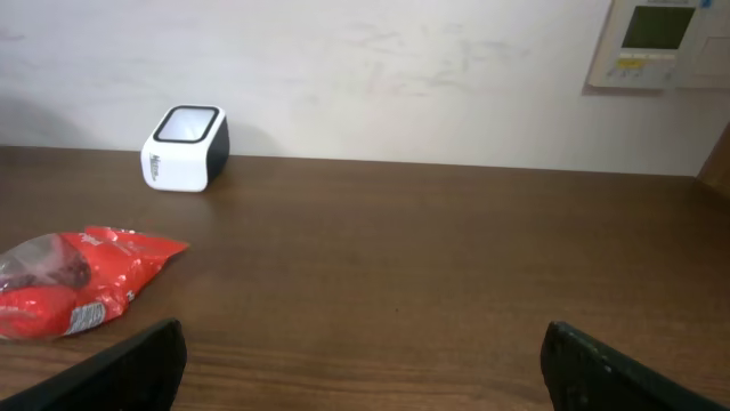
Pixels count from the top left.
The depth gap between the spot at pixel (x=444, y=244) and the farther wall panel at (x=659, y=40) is 11.9 centimetres.
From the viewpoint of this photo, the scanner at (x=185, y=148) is 48.9 centimetres away.
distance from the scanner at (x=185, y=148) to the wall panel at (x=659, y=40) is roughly 70.1 centimetres
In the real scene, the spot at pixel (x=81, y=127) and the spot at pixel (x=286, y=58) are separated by 37.3 centimetres, point to point.
